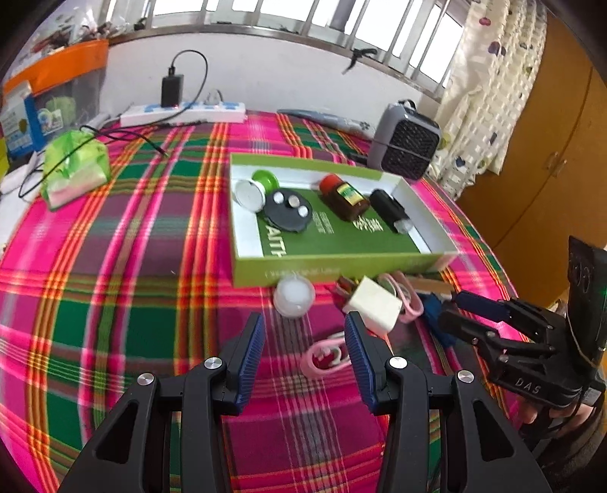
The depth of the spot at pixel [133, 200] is nineteen centimetres.
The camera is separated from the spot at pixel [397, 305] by seventeen centimetres.
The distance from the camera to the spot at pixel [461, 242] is thirty-two centimetres.
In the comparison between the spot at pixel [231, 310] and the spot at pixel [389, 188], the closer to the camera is the spot at pixel [231, 310].
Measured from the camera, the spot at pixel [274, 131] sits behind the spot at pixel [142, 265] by twenty-three centimetres.
